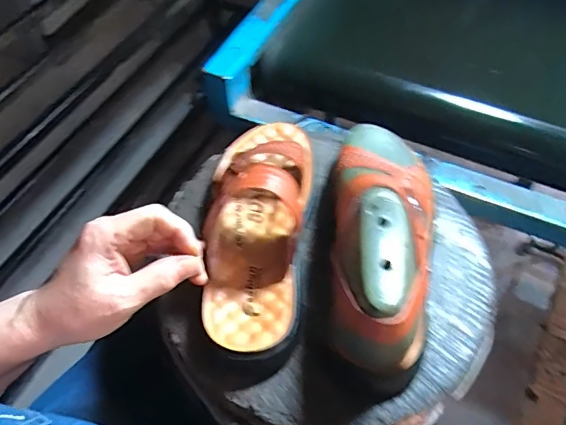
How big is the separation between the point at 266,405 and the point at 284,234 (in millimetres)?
160

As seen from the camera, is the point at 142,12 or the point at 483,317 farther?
the point at 142,12

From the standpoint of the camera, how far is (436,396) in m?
0.387

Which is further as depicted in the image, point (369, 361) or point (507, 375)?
point (507, 375)

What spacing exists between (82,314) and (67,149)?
810mm

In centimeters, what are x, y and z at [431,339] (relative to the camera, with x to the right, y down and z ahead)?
(13.6, 11.6, 41.2)

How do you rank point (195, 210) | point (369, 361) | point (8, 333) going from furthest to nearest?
point (195, 210) → point (369, 361) → point (8, 333)

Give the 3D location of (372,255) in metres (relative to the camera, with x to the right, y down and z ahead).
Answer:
(0.068, 0.033, 0.343)

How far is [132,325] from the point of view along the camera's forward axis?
0.530 metres

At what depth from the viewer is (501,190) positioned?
590 millimetres

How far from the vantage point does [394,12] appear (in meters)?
0.944

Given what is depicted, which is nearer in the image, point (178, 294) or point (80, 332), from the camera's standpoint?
point (80, 332)

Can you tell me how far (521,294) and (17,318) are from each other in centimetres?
125.9

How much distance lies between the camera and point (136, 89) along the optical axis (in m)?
1.352

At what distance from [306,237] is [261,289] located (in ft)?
0.285

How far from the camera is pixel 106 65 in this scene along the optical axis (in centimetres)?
74.4

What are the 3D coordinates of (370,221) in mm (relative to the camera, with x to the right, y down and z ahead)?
(69, 7, 358)

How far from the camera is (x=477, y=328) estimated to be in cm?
42.5

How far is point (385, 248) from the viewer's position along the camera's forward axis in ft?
1.126

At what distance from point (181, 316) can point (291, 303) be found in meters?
0.111

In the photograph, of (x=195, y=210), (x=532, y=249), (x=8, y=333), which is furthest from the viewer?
(x=532, y=249)

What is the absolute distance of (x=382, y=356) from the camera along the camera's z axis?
0.366 meters
